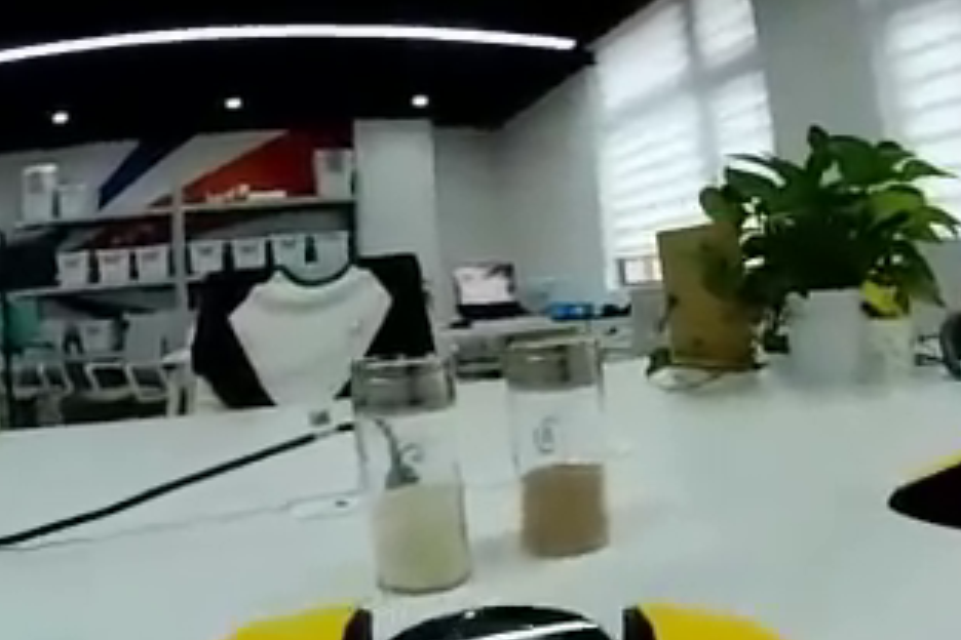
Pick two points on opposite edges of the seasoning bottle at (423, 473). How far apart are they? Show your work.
Actual size ≈ 4.9 cm
Opposite edges: (362, 479), (457, 470)
Apparent size = sqrt((457 - 362)^2 + (479 - 470)^2) = 95 px
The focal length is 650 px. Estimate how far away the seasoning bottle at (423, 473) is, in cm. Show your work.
Depth = focal length * actual size / apparent size = 650 * 4.9 / 95 = 33.5 cm
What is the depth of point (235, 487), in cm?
53.3
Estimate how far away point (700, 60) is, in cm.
329.9
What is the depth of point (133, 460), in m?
0.651
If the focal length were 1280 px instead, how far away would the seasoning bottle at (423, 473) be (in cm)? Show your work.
Depth = focal length * actual size / apparent size = 1280 * 4.9 / 95 = 66.0 cm
